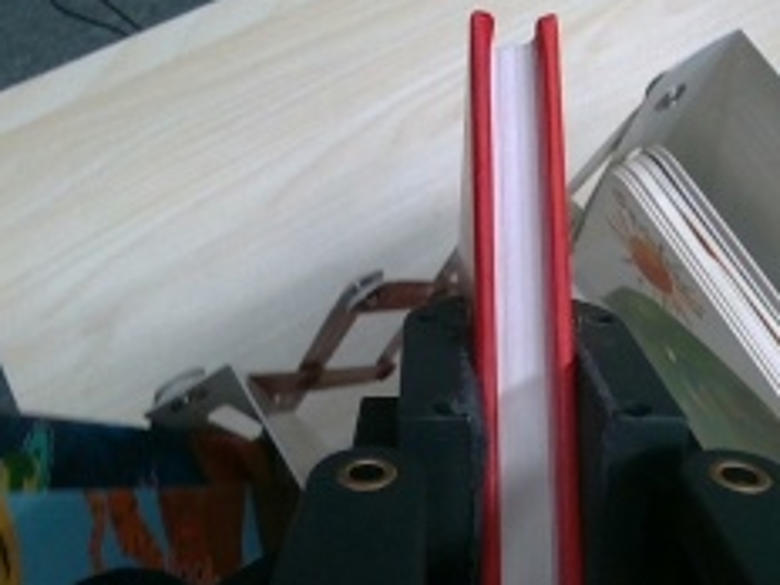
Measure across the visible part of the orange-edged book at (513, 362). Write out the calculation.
Real span ≈ 1.2 cm
Opposite edges: (476, 364), (573, 361)
Span in the image = √((573 − 476)² + (364 − 361)²) = 97 px
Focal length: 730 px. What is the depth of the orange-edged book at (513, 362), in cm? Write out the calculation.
Distance = focal length × real span / span in the image = 730 × 1.2 / 97 = 9.0 cm
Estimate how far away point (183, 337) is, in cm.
33.0
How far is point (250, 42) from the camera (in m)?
0.371
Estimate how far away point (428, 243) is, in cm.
34.7
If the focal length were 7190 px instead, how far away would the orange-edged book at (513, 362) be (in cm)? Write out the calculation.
Distance = focal length × real span / span in the image = 7190 × 1.2 / 97 = 88.9 cm
